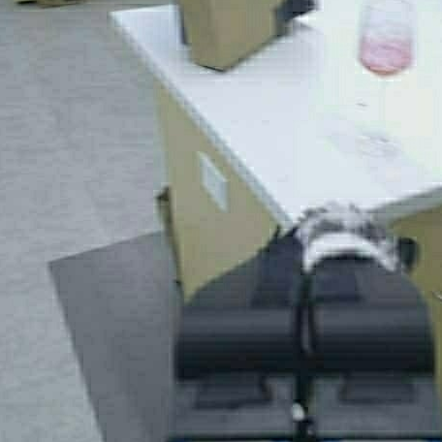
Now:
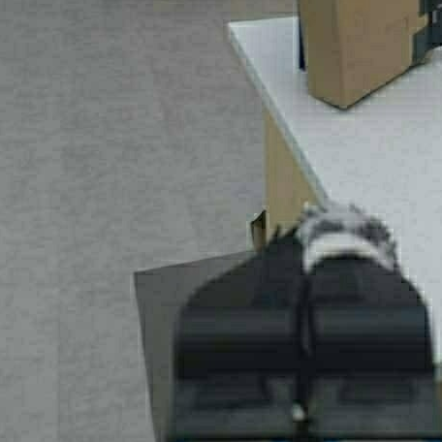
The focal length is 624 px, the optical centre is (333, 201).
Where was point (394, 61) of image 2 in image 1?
[261, 28]
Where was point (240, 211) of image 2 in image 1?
[144, 198]
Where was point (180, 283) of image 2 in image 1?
[94, 267]
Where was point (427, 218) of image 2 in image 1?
[296, 141]
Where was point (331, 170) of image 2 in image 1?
[218, 116]
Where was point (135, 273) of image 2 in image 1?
[49, 263]
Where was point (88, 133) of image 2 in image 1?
out of view
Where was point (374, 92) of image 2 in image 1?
[248, 55]
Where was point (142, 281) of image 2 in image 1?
[56, 269]
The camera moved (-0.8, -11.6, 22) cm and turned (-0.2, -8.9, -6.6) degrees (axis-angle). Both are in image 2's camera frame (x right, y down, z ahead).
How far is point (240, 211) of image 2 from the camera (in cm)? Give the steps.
Match in image 1: (144, 198)
Lens distortion: small
Corrected for the turn = (144, 198) rotated by (0.2, 8.9, 6.6) degrees = (247, 180)
Parallax in y = 180 - 211 = -31 px
Pixels from centre = 180 - 201 = -21 px
Depth = (focal length * move down - pixels from centre * move ahead) / parallax = (624 * (-11.6) - (-21) * 22) / (-31) = (-7238.4 - (-462)) / (-31) = -6776.4 / (-31) = 218.6 cm
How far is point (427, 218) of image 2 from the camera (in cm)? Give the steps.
Match in image 1: (296, 141)
Lens distortion: small
Corrected for the turn = (296, 141) rotated by (0.2, 8.9, 6.6) degrees = (400, 140)
Parallax in y = 140 - 218 = -78 px
Pixels from centre = 140 - 201 = -61 px
Depth = (focal length * move down - pixels from centre * move ahead) / parallax = (624 * (-11.6) - (-61) * 22) / (-78) = (-7238.4 - (-1342)) / (-78) = -5896.4 / (-78) = 75.6 cm
